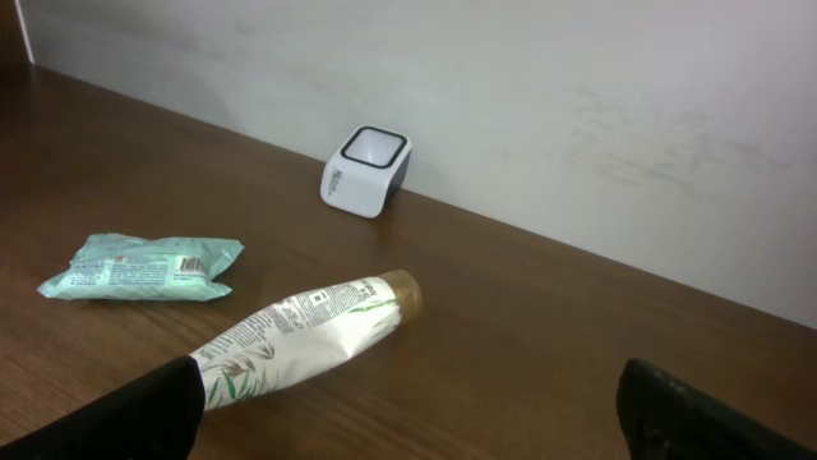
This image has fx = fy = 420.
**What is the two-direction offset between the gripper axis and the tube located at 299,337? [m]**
left 0.075 m, down 0.119 m

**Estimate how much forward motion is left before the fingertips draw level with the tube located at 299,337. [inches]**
around 6.3 in

